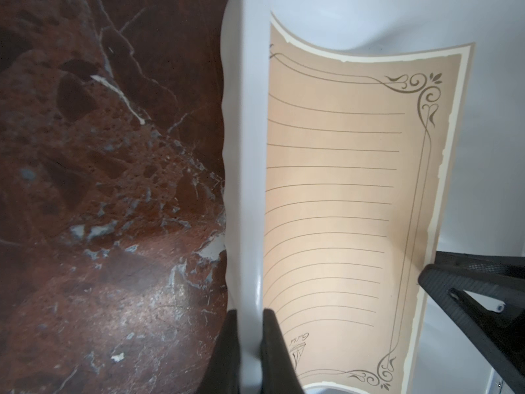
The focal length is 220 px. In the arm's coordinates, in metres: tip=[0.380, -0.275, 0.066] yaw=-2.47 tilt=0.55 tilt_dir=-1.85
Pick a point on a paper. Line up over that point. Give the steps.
Paper: at (363, 117)
Where the gripper would land: (214, 267)
Error right in the picture ≈ 0.101 m
Error up in the picture ≈ 0.091 m
Picture right, in the arm's axes = (cos(yaw), sin(yaw)) = (cos(-2.47), sin(-2.47)) = (-0.783, -0.622)
Picture up, in the arm's axes = (-sin(yaw), cos(yaw)) = (0.622, -0.783)
Move = error right × picture right + error up × picture up = 0.101 × (-0.783, -0.622) + 0.091 × (0.622, -0.783) = (-0.022, -0.134) m
New position = tip + move = (0.380, -0.275) + (-0.022, -0.134) = (0.358, -0.409) m
Length of the move = √((-0.022)² + (-0.134)²) = 0.136 m
Already lined up (within 0.02 m)? 0.136 ≥ 0.02, so no
